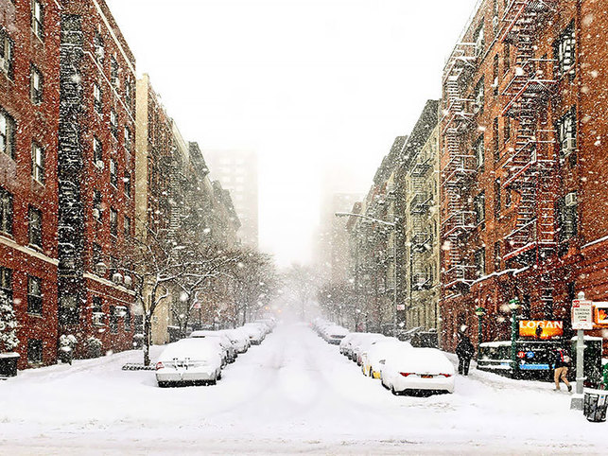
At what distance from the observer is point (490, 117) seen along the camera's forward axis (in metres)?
42.5

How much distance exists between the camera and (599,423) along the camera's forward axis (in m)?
16.3

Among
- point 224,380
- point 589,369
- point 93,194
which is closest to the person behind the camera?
point 589,369

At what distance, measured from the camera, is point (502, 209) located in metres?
40.3

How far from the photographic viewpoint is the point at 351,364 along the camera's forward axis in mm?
38923

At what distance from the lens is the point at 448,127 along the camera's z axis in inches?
1894

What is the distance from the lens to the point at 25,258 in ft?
104

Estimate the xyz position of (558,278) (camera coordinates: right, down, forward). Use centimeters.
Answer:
(936, 186, 3013)

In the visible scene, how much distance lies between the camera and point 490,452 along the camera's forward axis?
496 inches

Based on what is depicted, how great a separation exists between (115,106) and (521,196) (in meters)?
27.6

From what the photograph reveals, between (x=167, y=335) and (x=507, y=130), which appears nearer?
(x=507, y=130)

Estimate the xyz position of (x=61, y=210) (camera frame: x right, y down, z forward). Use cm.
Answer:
(-1239, -90, 4095)

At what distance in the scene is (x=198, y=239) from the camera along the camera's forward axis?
67.4 m

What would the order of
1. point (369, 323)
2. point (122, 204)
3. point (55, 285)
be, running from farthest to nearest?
1. point (369, 323)
2. point (122, 204)
3. point (55, 285)

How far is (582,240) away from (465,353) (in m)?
6.33

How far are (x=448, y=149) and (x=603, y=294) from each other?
82.5 feet

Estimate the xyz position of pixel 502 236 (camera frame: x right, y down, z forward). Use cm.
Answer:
(978, 44, 4020)

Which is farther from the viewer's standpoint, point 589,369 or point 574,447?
point 589,369

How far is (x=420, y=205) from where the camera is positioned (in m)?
61.9

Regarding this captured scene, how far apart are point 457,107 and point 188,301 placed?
64.2 feet

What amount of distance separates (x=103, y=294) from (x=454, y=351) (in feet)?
71.6

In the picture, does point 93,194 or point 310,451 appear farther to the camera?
point 93,194

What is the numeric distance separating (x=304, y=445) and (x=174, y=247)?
3430cm
